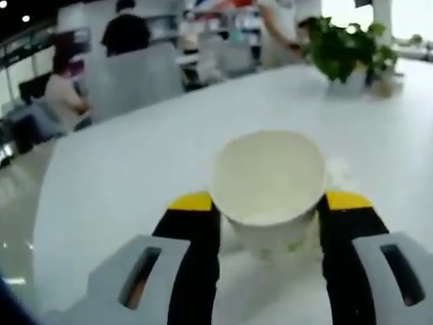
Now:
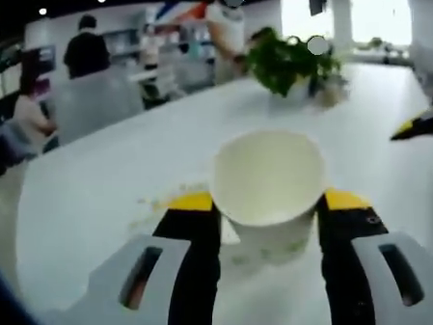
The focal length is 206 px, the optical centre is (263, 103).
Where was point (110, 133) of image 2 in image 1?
[154, 112]
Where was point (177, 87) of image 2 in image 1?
[219, 72]
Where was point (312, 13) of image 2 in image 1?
[357, 5]
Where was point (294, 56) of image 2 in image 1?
[357, 42]
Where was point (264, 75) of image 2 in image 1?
[322, 61]
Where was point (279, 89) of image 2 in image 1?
[339, 74]
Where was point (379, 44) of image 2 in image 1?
[419, 42]
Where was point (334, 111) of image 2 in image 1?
[389, 102]
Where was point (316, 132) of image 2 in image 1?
[380, 121]
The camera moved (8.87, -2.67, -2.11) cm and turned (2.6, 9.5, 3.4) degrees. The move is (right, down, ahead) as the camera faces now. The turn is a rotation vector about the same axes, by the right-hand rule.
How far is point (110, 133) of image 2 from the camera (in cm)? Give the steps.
Match in image 1: (154, 112)
Lens distortion: too large to triangulate
Estimated depth ≈ 67.6 cm
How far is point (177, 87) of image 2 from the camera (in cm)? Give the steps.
Match in image 1: (219, 72)
Lens distortion: too large to triangulate
Estimated depth ≈ 257.7 cm
